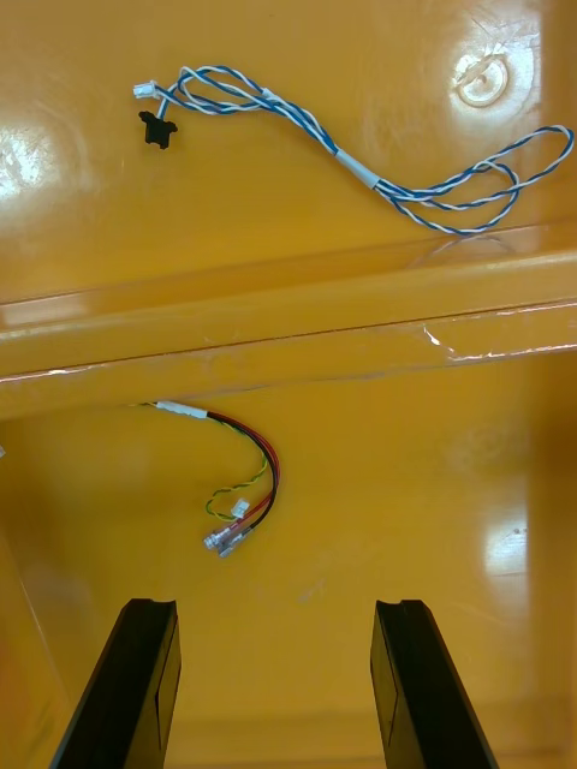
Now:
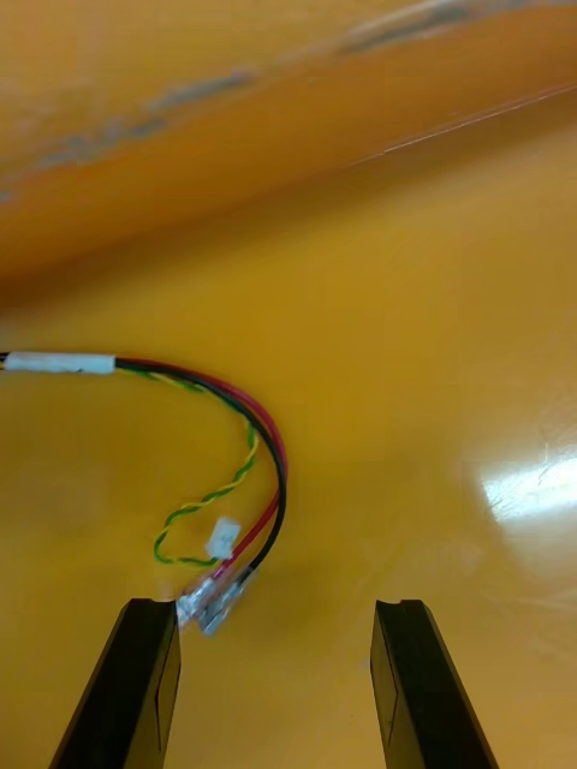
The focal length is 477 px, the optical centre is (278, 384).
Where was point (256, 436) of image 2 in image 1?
[266, 462]
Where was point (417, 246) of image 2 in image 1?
[361, 390]
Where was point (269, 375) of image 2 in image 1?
[279, 434]
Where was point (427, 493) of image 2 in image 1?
[349, 510]
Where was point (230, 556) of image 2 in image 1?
[241, 518]
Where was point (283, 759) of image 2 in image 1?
[245, 640]
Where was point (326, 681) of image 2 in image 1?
[278, 600]
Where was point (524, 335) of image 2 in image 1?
[411, 442]
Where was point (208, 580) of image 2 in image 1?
[227, 528]
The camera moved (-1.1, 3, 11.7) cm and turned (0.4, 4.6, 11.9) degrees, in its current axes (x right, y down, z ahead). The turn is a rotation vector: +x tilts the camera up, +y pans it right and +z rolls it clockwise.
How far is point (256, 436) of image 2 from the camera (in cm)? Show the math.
Match in image 1: (266, 462)
Lens distortion: small
Without the rotation = (266, 462) rotated by (-0.4, -4.6, -11.9) degrees = (245, 470)
Shift in y = 470 - 436 = 34 px
Pixels from centre = 470 - 384 = 86 px
Depth = (focal length · move down - pixels from centre · move ahead) / shift = (477 · 3 - 86 · 11.7) / 34 = (1431 - 1006.2) / 34 = 424.8 / 34 = 12.5 cm
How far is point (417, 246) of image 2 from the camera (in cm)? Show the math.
Match in image 1: (361, 390)
Lens distortion: small
Without the rotation = (361, 390) rotated by (-0.4, -4.6, -11.9) degrees = (322, 380)
Shift in y = 380 - 246 = 134 px
Pixels from centre = 380 - 384 = -4 px
Depth = (focal length · move down - pixels from centre · move ahead) / shift = (477 · 3 - (-4) · 11.7) / 134 = (1431 - (-46.8)) / 134 = 1477.8 / 134 = 11.0 cm
